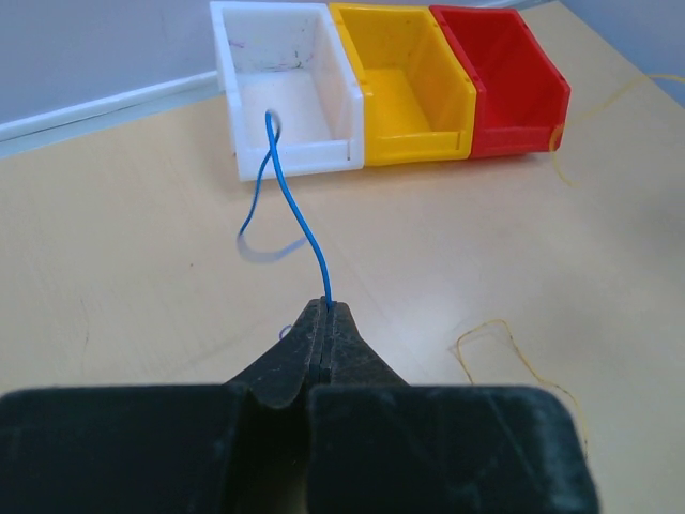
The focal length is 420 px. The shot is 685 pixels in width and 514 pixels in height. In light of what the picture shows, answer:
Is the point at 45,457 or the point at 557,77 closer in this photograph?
the point at 45,457

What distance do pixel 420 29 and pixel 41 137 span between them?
1.357 feet

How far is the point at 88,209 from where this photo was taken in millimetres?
366

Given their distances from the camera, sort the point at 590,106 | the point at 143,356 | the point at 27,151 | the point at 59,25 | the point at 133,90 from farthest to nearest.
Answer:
1. the point at 590,106
2. the point at 133,90
3. the point at 27,151
4. the point at 59,25
5. the point at 143,356

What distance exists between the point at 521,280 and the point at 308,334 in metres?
0.360

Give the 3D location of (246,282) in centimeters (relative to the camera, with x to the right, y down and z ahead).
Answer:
(-8.5, 1.6, 36.2)

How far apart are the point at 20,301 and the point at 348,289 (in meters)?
0.260

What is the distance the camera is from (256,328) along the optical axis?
345 millimetres

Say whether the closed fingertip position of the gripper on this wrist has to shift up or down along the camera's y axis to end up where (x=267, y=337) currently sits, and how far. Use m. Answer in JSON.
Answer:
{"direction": "down", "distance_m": 0.045}

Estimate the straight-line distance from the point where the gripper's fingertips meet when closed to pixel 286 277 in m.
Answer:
0.226

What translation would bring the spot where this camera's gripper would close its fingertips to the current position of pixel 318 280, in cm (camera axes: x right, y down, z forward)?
(-1.8, -0.1, 22.6)

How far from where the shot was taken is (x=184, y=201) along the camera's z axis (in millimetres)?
387

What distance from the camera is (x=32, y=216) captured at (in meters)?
0.354

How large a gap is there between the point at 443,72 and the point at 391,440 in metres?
0.478

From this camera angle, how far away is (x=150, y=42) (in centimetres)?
41.0

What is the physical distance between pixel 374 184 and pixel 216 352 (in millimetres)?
228

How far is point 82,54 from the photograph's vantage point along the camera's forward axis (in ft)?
1.256

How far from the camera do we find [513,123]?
51.6cm

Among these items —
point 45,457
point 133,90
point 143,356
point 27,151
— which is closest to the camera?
point 45,457

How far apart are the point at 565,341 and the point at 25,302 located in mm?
464

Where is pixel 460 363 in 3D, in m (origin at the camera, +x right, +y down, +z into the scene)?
(0.100, 0.087, 0.364)

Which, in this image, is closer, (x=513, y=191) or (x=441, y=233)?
(x=441, y=233)

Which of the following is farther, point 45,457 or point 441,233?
point 441,233

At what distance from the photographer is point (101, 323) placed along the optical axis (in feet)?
1.061

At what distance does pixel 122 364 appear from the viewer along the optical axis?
1.026ft

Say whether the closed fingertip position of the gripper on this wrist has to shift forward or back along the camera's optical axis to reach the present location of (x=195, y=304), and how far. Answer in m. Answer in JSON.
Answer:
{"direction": "forward", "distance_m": 0.195}

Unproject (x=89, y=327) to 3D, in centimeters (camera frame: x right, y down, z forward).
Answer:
(-19.8, 4.9, 32.1)
